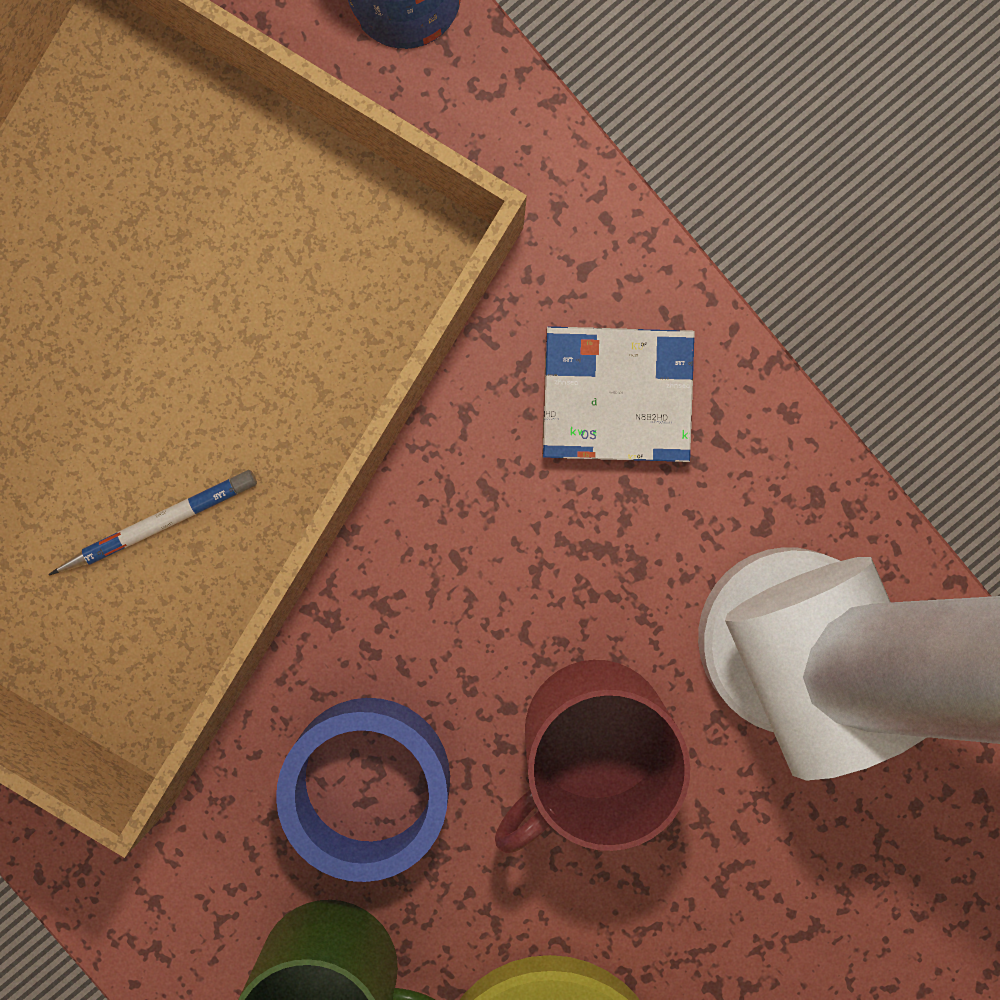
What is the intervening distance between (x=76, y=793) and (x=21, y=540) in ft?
0.56

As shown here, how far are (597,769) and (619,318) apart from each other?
0.27m

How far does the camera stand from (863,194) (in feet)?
5.08

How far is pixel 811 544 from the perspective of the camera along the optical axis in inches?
35.60

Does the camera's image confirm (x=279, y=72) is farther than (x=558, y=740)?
No

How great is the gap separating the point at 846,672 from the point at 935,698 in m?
0.07

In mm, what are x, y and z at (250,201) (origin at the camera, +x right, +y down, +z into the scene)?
(-146, -175, 894)

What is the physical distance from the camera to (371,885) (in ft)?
2.99

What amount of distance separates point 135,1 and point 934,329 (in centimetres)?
95.1

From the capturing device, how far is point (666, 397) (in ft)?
2.87

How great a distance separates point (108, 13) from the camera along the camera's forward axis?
2.919ft

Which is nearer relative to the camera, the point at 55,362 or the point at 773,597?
the point at 773,597

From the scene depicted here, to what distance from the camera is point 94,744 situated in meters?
0.90

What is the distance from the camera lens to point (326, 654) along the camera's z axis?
0.91 metres

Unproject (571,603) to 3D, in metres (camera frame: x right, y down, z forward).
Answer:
(0.043, 0.062, 0.906)

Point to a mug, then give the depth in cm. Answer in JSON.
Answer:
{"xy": [598, 761], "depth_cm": 90.5}

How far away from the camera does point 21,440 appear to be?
899 millimetres

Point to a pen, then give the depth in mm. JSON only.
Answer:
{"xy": [160, 521], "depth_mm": 891}

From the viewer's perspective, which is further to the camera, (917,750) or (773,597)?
(917,750)
